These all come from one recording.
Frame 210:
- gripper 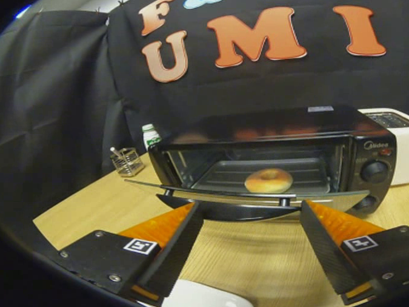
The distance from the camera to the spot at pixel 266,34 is 57.8 centimeters.
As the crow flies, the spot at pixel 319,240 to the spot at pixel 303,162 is 29.5 centimeters.
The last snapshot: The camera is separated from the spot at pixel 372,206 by 19.3 centimeters.
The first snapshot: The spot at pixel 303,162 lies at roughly 35.8 centimeters from the camera.
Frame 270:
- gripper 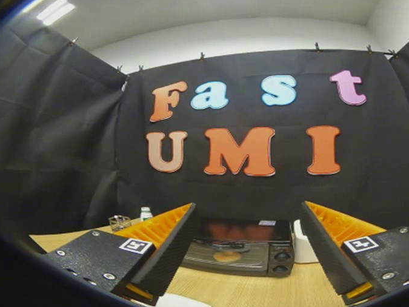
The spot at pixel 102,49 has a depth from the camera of 246.7 centimeters.
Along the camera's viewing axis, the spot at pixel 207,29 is 200.4 centimeters out.
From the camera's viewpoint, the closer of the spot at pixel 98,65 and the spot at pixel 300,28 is the spot at pixel 98,65.
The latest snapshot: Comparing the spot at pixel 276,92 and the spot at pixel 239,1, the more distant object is the spot at pixel 239,1.
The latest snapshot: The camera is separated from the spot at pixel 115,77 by 126.7 centimeters.
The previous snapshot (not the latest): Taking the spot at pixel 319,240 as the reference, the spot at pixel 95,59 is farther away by 81.2 centimeters.
